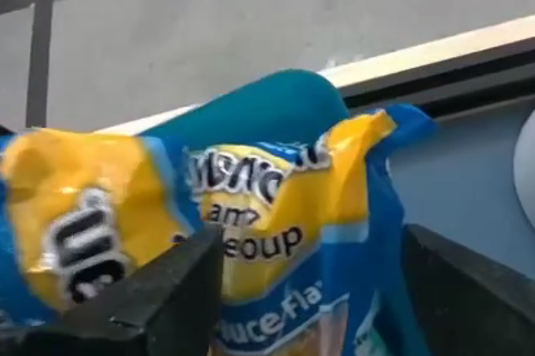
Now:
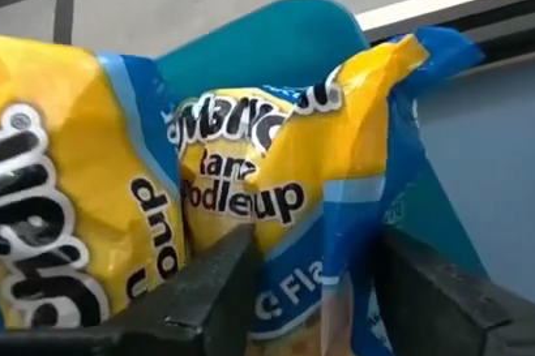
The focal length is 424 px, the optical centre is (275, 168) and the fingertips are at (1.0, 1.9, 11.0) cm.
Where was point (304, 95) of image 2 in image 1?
[298, 156]
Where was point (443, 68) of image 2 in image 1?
[407, 135]
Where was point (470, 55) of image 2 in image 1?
[429, 126]
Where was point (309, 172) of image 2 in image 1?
[307, 217]
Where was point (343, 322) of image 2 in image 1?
[335, 344]
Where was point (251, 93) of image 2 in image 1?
[249, 151]
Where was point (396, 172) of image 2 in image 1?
[376, 218]
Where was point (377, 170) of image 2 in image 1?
[361, 216]
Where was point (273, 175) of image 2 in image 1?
[279, 221]
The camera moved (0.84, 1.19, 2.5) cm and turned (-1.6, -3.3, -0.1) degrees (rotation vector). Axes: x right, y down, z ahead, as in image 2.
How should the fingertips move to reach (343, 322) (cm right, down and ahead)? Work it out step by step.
In image 1: (335, 344)
Lens distortion: small
With the camera's turn undone = (335, 344) rotated by (1.6, 3.3, 0.1) degrees = (359, 332)
Parallax in x = 359 - 343 = 16 px
Pixels from centre = 359 - 275 = 84 px
Depth = (focal length * move right - pixels from centre * move ahead) / parallax = (424 * 0.84 - 84 * 2.5) / 16 = (356.16 - 210) / 16 = 146.16 / 16 = 9.1 cm
Right of the camera = (x - centre x) * depth / focal length = (343 - 275) * 9.1 / 424 = 1.5 cm
Down from the camera = (y - centre y) * depth / focal length = (322 - 168) * 9.1 / 424 = 3.3 cm
Offset = (right, down, depth) - fingertips = (1.5, 3.3, 9.1) - (1.0, 1.9, 11.0) = (0.5, 1.4, -1.9) cm
Would closing now pinch that exact spot? yes
